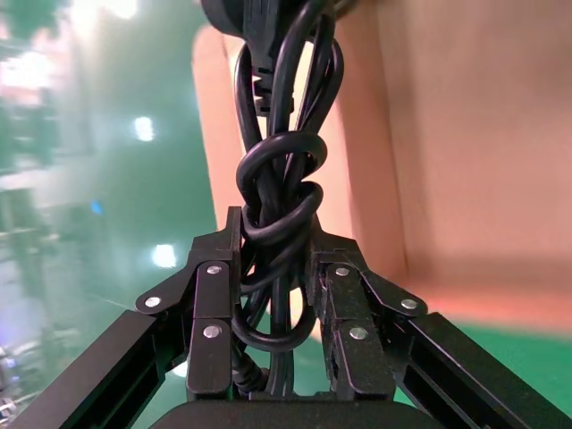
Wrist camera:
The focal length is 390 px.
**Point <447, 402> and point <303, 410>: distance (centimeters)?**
Around 4.7 cm.

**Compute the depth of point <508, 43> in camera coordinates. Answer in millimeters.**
Around 263 mm.

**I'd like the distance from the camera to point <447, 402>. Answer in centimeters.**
Around 9.9 cm.

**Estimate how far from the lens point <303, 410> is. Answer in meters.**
Around 0.072 m.

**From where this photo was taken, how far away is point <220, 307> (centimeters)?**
Around 10.3 cm.

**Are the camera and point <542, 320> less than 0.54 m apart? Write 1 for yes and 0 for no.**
1

